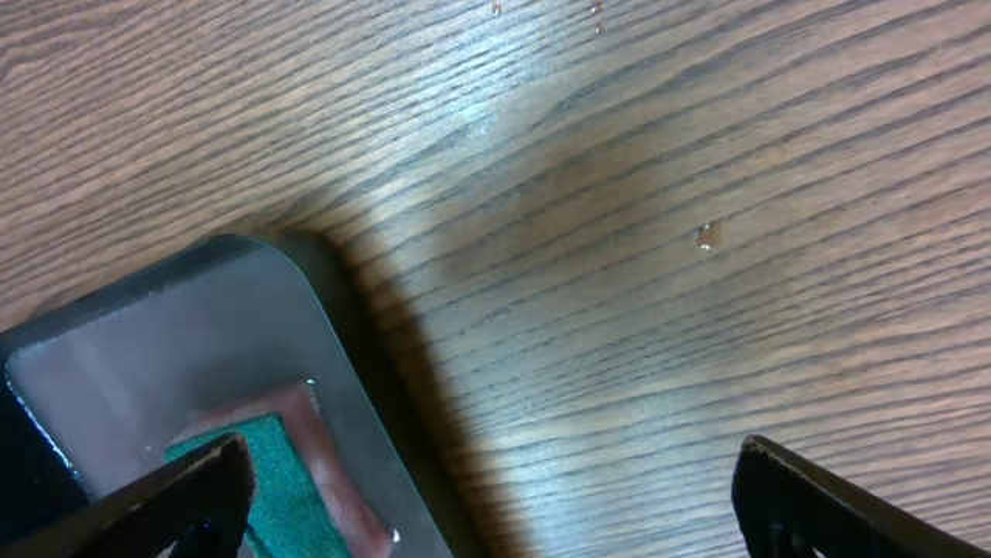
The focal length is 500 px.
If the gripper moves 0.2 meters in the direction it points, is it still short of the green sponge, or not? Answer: No.
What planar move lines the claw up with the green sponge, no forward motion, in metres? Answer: Left: 0.083 meters, down: 0.110 meters.
